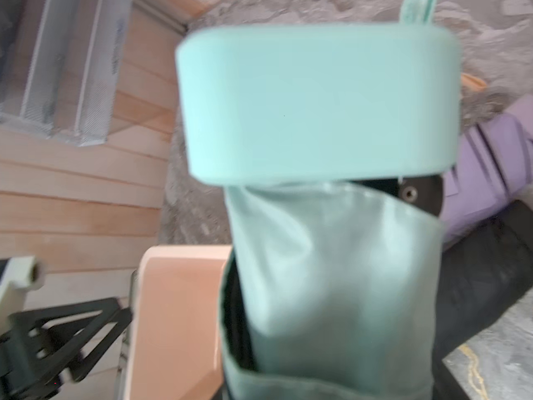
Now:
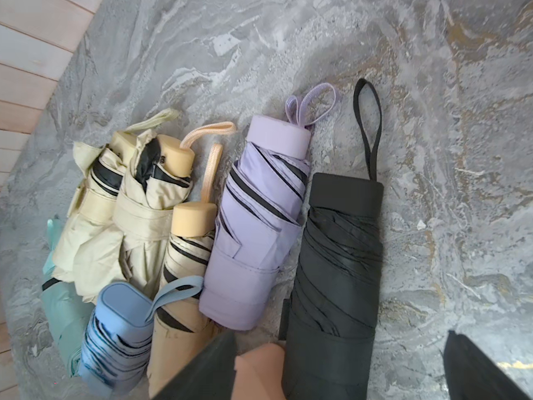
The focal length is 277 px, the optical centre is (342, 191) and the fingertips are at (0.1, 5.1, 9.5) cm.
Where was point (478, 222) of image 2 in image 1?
out of view
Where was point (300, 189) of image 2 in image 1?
out of view
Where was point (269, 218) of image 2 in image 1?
[498, 187]
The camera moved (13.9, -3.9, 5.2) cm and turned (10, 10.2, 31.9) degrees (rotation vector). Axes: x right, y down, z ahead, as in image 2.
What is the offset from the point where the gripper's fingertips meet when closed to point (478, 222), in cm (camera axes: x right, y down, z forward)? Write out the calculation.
Same point in image 1: out of view, so can't triangulate
Depth ≈ 17.8 cm
Right of the camera = (x - centre x) * depth / focal length = (478 - 342) * 17.8 / 277 = 8.7 cm
Down from the camera = (y - centre y) * depth / focal length = (222 - 191) * 17.8 / 277 = 2.0 cm
From the fingertips = (right, down, depth) - fingertips = (8.7, 2.0, 17.8) - (0.1, 5.1, 9.5) = (8.6, -3.1, 8.3) cm
Would the fingertips close on that exact spot? no
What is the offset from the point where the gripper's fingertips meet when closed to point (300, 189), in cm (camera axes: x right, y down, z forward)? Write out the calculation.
Same point in image 1: out of view, so can't triangulate
Depth ≈ 22.5 cm
Right of the camera = (x - centre x) * depth / focal length = (300 - 342) * 22.5 / 277 = -3.4 cm
Down from the camera = (y - centre y) * depth / focal length = (189 - 191) * 22.5 / 277 = -0.2 cm
From the fingertips = (right, down, depth) - fingertips = (-3.4, -0.2, 22.5) - (0.1, 5.1, 9.5) = (-3.5, -5.3, 13.0) cm
Would the fingertips close on that exact spot? no
